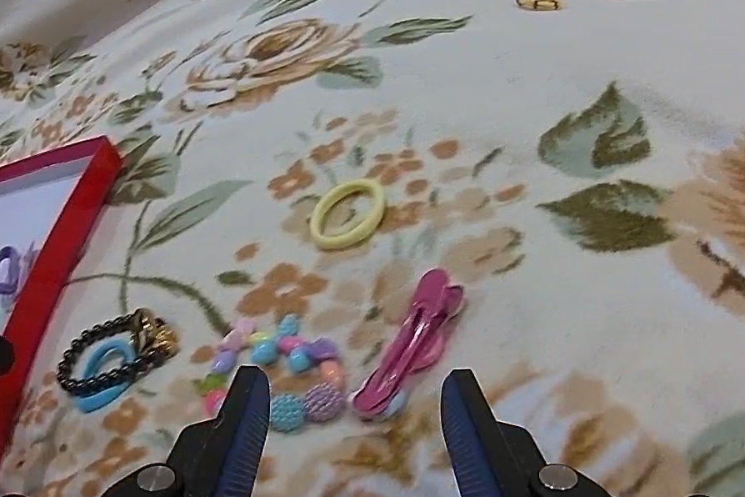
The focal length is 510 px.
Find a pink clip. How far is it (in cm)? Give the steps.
Pixel: (420, 343)
Opposite edges: (372, 419), (450, 282)
Size in the image = sqrt((450 - 372)^2 + (419 - 282)^2) = 158 px
Actual size ≈ 5.6 cm
Depth = focal length * actual size / size in the image = 510 * 5.6 / 158 = 18.1 cm
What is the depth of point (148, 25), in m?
0.508
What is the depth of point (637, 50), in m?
0.241
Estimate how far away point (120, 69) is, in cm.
47.4
